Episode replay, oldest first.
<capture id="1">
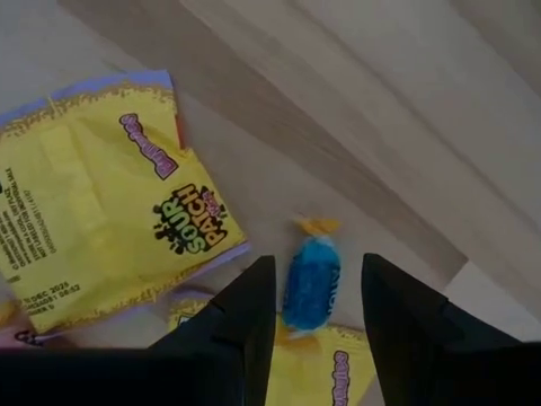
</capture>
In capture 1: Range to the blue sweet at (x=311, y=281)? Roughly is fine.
13 cm
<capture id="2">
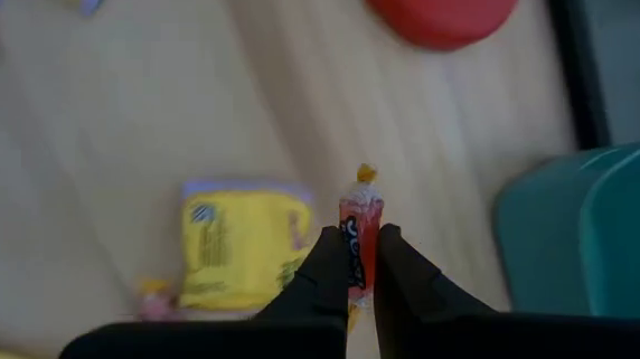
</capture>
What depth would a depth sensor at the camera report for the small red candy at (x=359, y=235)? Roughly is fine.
10 cm
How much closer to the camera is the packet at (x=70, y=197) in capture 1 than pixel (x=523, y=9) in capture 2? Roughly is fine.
19 cm
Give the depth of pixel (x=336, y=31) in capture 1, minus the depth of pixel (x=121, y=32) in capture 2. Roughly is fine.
-6 cm
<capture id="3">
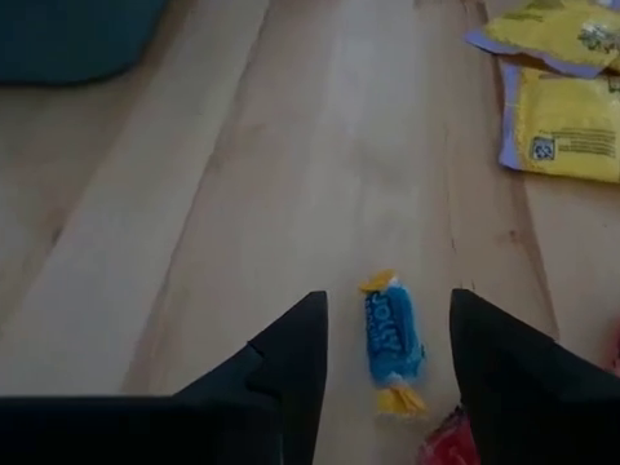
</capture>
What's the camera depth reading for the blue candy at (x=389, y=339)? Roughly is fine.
13 cm
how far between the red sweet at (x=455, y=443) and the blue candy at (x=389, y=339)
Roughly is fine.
3 cm
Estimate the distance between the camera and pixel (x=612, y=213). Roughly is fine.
16 cm
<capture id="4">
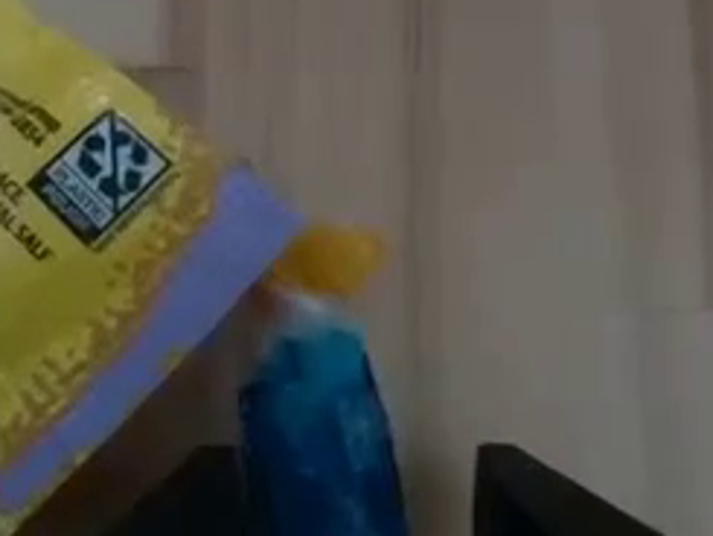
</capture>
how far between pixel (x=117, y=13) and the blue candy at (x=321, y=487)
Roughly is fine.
6 cm
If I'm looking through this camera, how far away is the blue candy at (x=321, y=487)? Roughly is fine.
10 cm
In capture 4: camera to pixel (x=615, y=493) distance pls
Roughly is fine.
12 cm
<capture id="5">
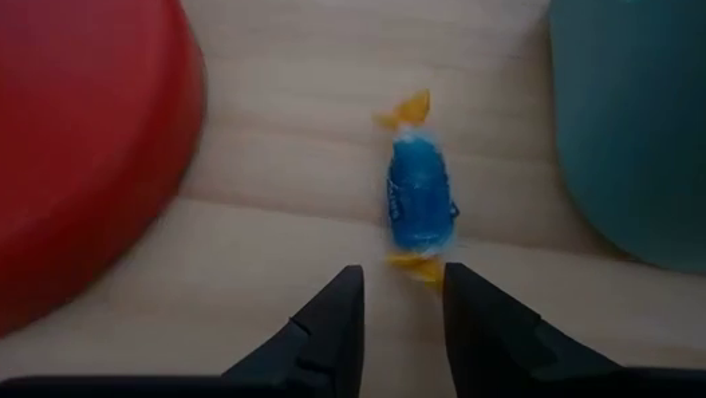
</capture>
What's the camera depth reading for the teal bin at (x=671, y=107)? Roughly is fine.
9 cm
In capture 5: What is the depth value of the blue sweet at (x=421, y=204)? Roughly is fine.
12 cm
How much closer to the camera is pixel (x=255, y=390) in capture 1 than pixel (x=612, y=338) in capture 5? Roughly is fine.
5 cm
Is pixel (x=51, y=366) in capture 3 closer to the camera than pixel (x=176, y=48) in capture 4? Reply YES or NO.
NO
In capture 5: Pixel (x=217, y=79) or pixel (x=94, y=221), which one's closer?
pixel (x=94, y=221)
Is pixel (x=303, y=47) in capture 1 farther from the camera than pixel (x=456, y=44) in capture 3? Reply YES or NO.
NO
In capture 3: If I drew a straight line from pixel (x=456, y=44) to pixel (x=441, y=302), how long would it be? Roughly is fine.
17 cm
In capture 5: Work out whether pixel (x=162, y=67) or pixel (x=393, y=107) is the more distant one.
pixel (x=393, y=107)
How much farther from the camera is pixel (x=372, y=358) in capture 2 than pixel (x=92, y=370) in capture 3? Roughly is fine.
12 cm
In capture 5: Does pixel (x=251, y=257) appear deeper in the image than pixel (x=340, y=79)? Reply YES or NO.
NO
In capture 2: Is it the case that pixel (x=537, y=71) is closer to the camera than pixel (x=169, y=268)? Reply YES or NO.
NO
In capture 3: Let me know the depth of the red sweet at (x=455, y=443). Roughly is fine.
11 cm
